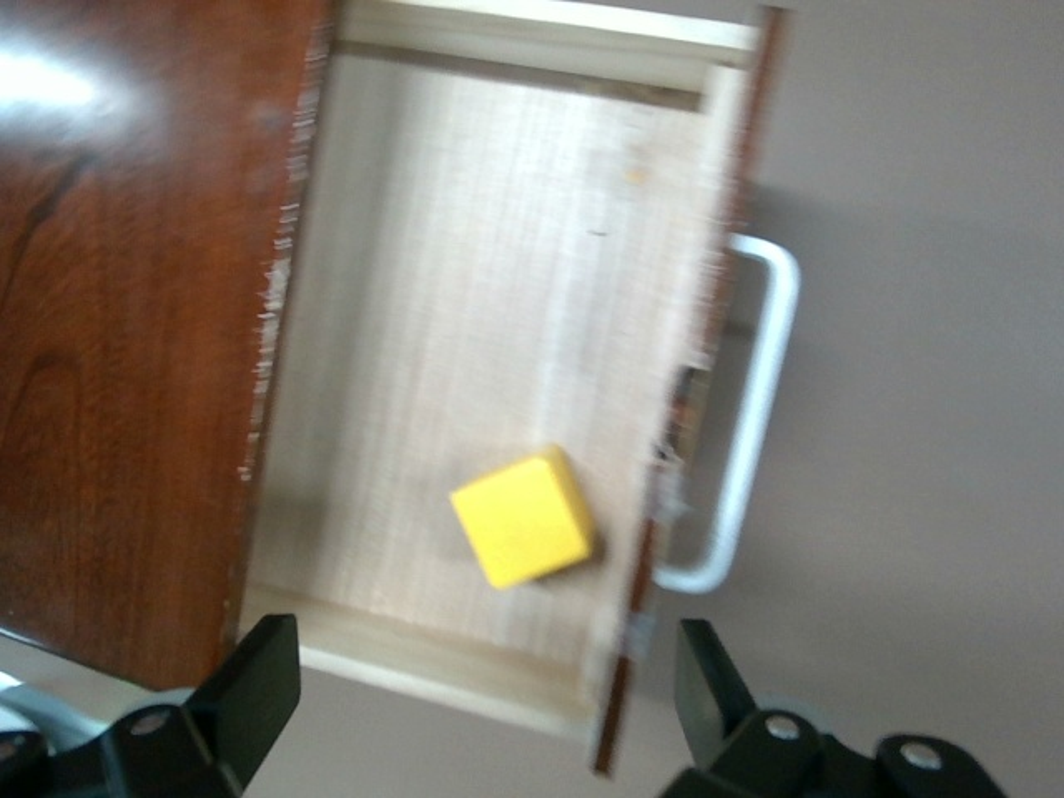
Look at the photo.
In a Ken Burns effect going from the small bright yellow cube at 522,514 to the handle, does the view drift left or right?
Right.

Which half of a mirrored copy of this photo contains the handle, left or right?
Left.

